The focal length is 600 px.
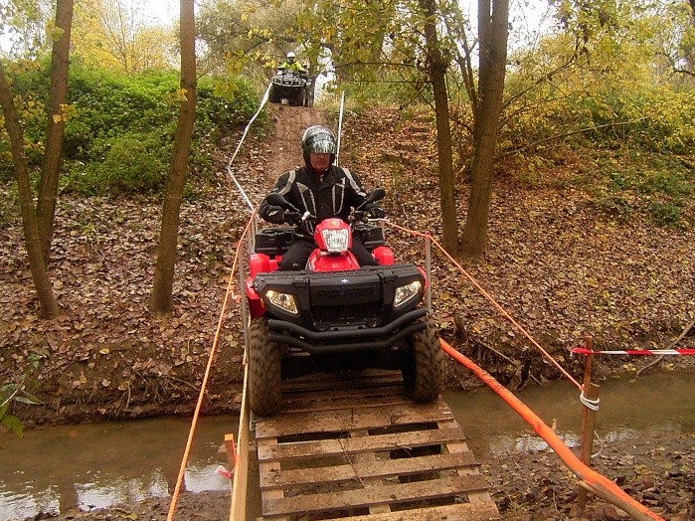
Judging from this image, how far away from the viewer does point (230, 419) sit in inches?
257

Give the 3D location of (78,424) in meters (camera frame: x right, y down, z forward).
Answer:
(-2.86, 1.74, 6.35)

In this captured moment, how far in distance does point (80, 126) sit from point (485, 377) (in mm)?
9362

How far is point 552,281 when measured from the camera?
885 centimetres

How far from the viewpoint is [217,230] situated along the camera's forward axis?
9496 mm

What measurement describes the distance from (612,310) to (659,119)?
4.46 m

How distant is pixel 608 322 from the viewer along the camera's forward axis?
8.13 meters

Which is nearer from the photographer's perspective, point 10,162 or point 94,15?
point 10,162

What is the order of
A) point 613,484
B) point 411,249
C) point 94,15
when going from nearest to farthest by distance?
point 613,484 < point 411,249 < point 94,15

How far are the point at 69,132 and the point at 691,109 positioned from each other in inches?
460

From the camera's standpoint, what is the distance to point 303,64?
12.8 meters

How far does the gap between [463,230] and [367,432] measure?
543 cm

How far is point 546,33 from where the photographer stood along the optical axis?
9.80 metres

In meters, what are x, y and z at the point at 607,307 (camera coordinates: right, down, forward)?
(3.62, 0.66, 8.43)

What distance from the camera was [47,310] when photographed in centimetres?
708

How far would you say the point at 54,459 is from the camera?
18.8 ft

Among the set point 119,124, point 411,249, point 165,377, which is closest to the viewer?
point 165,377

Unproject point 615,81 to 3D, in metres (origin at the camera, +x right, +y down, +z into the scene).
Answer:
(4.07, -2.72, 9.17)

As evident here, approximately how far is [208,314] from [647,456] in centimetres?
508

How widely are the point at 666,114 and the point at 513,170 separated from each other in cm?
282

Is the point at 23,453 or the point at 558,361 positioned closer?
the point at 23,453

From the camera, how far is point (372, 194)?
493 centimetres
